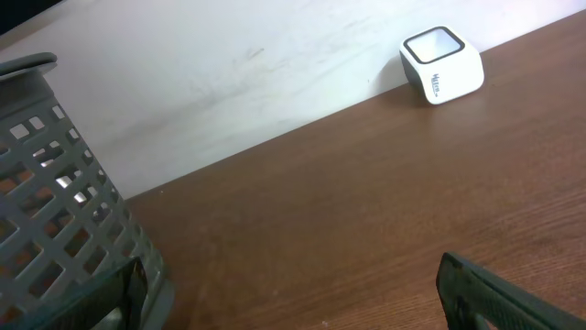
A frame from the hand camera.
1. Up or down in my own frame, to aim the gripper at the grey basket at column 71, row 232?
down
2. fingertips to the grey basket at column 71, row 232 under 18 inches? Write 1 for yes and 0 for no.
1
